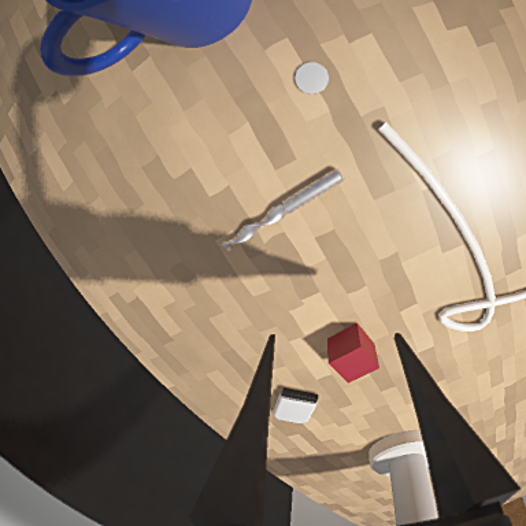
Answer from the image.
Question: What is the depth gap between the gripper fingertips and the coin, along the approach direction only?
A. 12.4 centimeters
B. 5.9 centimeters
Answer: B. 5.9 centimeters

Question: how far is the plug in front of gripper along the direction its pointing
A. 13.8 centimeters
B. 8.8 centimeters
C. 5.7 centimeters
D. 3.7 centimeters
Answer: C. 5.7 centimeters

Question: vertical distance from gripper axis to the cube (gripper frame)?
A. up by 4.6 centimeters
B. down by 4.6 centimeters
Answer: B. down by 4.6 centimeters

